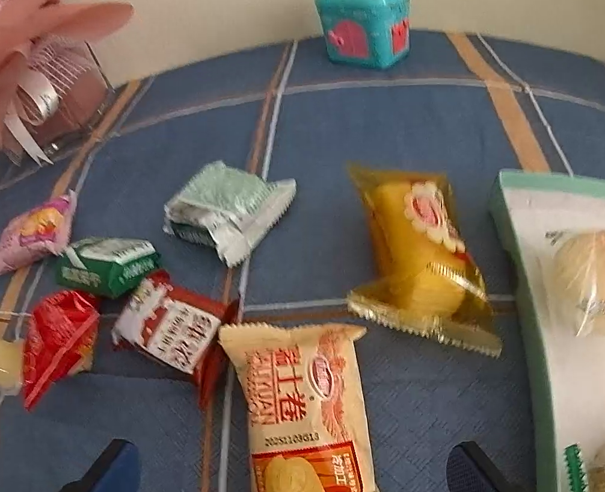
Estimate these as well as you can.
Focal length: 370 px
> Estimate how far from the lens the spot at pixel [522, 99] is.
Approximately 0.288 m.
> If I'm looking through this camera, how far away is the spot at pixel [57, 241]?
Approximately 0.257 m.
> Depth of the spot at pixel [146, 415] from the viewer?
Approximately 0.174 m.
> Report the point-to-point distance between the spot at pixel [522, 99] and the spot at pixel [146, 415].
Approximately 0.394 m.
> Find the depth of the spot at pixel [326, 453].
Approximately 0.123 m.
